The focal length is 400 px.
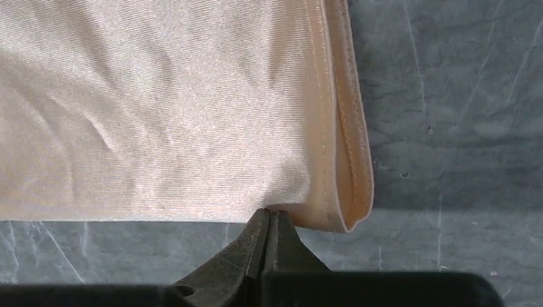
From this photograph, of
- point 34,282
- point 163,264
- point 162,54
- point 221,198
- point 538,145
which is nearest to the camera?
point 538,145

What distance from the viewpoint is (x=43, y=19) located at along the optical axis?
0.486ft

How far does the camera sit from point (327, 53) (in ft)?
0.396

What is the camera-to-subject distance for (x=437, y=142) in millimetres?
125

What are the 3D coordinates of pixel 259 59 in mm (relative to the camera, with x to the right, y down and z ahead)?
(-4, -30, 128)

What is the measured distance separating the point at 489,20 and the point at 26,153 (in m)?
0.198

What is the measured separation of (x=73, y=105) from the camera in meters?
0.167

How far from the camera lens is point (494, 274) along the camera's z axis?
0.482 ft

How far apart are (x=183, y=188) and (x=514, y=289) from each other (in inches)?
5.49

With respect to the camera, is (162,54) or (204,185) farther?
(204,185)

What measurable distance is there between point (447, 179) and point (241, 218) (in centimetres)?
8.2

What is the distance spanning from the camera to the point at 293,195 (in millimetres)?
150

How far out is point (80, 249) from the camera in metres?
0.227

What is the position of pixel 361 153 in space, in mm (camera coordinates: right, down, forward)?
(31, 0, 136)

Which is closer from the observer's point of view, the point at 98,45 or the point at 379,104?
the point at 379,104

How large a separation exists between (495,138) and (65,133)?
0.554 ft

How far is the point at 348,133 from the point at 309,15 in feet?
0.133

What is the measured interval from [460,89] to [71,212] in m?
0.184

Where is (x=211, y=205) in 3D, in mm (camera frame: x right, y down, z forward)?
(-25, 22, 167)

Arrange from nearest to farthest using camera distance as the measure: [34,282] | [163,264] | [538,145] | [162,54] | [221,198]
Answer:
[538,145] < [162,54] < [221,198] < [163,264] < [34,282]

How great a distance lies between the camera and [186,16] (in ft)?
0.423

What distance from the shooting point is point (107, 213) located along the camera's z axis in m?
0.192
